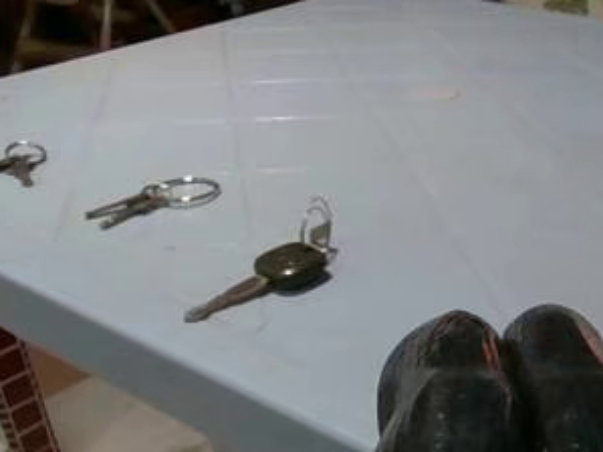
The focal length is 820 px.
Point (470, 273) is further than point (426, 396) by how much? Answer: 34 cm
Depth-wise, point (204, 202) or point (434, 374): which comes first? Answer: Point (434, 374)
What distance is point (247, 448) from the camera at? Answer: 35 cm
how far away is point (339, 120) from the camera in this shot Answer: 66 cm
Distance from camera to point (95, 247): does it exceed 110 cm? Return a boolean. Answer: False
